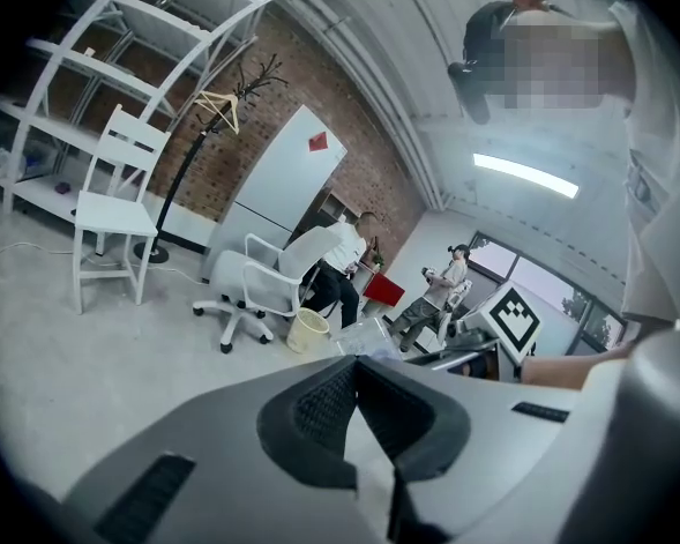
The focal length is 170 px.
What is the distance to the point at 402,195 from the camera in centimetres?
282.0

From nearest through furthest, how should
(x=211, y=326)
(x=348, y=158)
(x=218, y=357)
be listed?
(x=218, y=357), (x=211, y=326), (x=348, y=158)

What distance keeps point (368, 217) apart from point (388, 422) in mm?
1614

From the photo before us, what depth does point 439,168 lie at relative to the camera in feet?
8.249

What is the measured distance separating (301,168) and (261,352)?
4.282 feet

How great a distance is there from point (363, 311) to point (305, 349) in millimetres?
1808

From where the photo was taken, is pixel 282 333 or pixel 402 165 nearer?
pixel 282 333

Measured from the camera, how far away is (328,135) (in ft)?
3.785

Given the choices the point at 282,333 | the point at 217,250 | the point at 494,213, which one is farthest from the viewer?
the point at 494,213

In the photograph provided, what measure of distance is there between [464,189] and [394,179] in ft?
4.500

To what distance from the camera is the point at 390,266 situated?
3.649 meters

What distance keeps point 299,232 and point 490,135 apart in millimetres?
2428

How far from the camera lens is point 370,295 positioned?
2.548 meters

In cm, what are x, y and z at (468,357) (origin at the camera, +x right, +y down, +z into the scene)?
(11.6, 7.9, 12.7)

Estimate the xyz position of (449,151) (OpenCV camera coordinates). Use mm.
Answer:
(1611, -1810, 2027)

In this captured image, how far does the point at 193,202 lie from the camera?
1.306 m

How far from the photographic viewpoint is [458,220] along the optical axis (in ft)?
9.824

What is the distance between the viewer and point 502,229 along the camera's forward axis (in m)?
2.336

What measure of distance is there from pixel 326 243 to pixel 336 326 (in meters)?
1.246

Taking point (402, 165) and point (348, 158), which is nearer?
point (348, 158)

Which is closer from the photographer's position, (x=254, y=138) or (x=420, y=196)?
(x=254, y=138)

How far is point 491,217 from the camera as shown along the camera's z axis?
2467 millimetres

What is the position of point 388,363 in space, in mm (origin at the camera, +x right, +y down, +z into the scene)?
(28, 54, 94)
